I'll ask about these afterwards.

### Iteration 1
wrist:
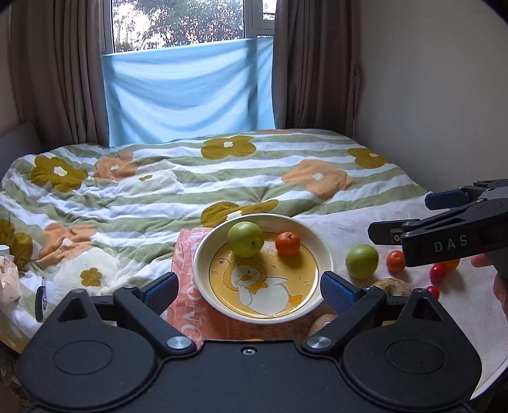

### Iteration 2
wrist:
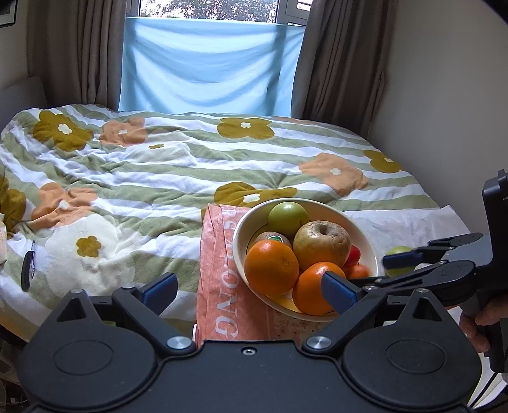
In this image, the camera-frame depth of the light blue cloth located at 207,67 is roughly 48.2 inches.
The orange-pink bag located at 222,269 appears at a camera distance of 11.1 inches.
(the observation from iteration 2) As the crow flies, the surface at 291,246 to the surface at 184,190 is 20.1 inches.
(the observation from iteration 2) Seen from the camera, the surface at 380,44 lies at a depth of 39.9 inches.
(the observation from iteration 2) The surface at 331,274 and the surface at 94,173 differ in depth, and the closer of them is the surface at 331,274.
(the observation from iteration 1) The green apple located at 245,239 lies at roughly 13.5 inches from the camera.
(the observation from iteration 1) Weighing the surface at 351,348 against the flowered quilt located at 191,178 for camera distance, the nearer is the surface at 351,348.
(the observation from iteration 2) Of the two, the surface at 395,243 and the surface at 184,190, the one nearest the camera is the surface at 395,243.
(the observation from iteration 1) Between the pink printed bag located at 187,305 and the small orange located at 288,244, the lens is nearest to the pink printed bag.
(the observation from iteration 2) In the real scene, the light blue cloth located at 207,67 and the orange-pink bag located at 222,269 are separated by 55.0 inches, point to point.
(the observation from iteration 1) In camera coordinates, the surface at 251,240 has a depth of 13.5 inches.
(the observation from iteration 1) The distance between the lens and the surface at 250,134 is 49.4 inches.
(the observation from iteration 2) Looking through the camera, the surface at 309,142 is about 41.2 inches away.
